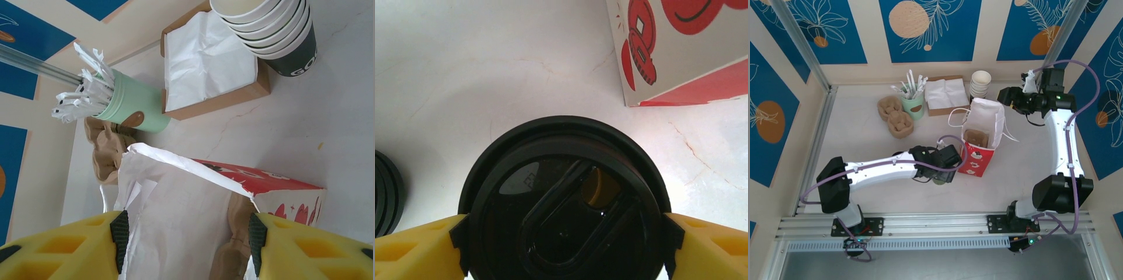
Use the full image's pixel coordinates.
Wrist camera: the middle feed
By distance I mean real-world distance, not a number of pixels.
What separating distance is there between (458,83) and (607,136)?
0.163 m

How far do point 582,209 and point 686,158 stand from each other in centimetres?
15.2

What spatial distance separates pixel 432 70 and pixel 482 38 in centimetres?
5.3

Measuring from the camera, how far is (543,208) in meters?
0.086

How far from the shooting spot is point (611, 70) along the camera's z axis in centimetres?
20.1

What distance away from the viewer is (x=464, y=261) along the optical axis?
86 mm

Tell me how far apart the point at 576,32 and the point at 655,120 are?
10.4cm

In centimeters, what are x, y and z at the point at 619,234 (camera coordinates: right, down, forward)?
(2.2, 3.6, 8.6)

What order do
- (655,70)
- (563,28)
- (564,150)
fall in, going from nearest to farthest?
(564,150), (655,70), (563,28)

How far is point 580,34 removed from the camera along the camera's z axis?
201 millimetres

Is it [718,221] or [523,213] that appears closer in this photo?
[523,213]

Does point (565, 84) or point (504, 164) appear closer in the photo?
point (504, 164)

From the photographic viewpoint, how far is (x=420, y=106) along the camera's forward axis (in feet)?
0.667

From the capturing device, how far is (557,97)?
0.202 metres

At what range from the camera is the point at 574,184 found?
8.6 centimetres

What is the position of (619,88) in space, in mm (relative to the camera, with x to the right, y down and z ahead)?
(51, -45, 201)

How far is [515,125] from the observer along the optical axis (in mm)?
203
